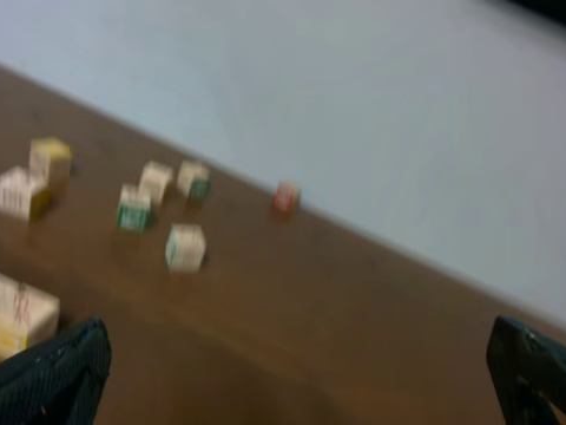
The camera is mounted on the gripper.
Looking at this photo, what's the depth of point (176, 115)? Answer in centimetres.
approximately 62.0 cm

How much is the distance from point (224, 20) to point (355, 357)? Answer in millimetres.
approximately 482 mm

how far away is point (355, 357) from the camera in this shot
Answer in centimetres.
approximately 37.8 cm

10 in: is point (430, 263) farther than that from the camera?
yep

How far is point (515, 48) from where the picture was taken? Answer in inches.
approximately 19.6 in

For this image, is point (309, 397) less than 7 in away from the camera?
nope

